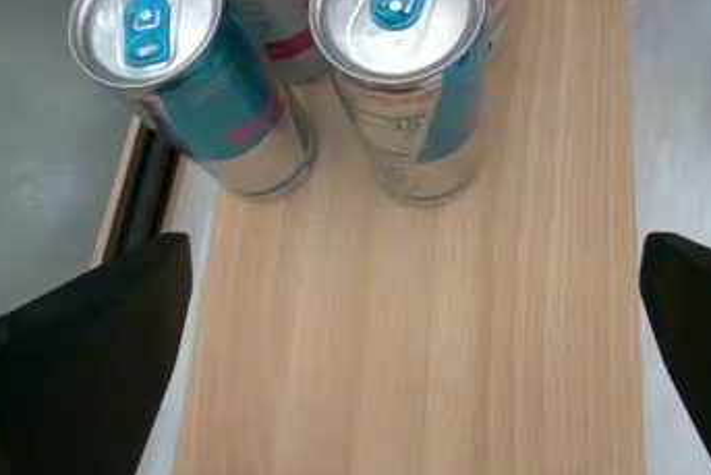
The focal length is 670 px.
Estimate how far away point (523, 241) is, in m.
0.294
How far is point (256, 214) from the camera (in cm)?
31.9
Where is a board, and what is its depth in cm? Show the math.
Position in the image: (417, 366)
Edge pixels: (210, 242), (635, 242)
Apparent size = 635 − 210 = 425 px
True size ≈ 19.1 cm
Depth = focal length × true size ÷ apparent size = 670 × 19.1 ÷ 425 = 30.1 cm
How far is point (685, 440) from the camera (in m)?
0.296
